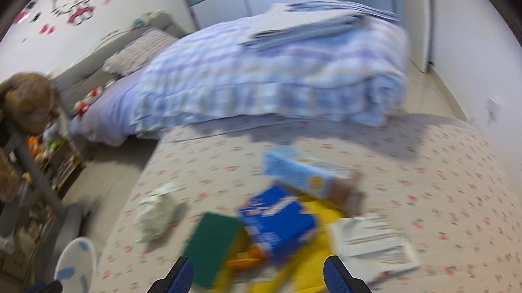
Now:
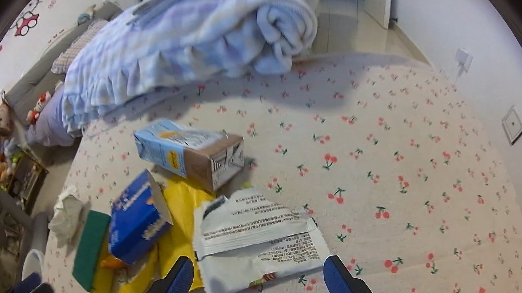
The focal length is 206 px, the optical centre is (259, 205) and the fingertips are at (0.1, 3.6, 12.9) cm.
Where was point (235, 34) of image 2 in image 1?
[349, 88]
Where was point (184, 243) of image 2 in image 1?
[322, 249]
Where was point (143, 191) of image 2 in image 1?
[289, 203]
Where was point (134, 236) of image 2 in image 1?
[292, 238]
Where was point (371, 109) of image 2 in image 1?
[433, 162]
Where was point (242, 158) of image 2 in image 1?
[357, 190]
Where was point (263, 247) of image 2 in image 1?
[382, 253]
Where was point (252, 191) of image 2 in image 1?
[375, 214]
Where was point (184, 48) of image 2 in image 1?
[304, 87]
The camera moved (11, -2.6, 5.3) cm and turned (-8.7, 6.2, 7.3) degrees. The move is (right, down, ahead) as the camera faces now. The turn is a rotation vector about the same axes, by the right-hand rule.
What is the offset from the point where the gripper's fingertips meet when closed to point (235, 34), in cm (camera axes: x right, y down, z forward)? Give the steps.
In image 1: (349, 88)
Lens distortion: too large to triangulate
Depth by eye ≈ 17.3 cm
Right of the camera ≈ -2.7 cm
Down from the camera ≈ -19.6 cm
From the fingertips = (right, down, depth) - fingertips = (-2.7, -19.6, 17.3) - (0.1, 3.6, 12.9) = (-2.8, -23.2, 4.4) cm
Between the fingers? no
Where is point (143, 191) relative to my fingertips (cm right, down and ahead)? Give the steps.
In image 1: (289, 203)
Lens distortion: too large to triangulate
Depth by eye ≈ 16.4 cm
Right of the camera ≈ -10.4 cm
Down from the camera ≈ -1.3 cm
From the fingertips = (right, down, depth) - fingertips = (-10.4, -1.3, 16.4) - (0.1, 3.6, 12.9) = (-10.5, -4.9, 3.5) cm
Between the fingers? no
